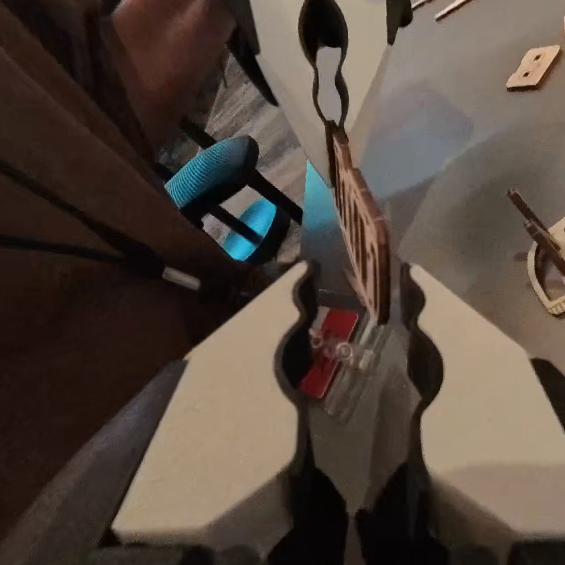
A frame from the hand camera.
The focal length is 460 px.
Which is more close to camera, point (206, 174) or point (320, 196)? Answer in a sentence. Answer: Point (320, 196) is nearer the lens.
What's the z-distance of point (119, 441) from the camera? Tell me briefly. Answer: 3.2 inches.
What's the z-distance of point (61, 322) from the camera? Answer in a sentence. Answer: I'd say 10.4 inches.
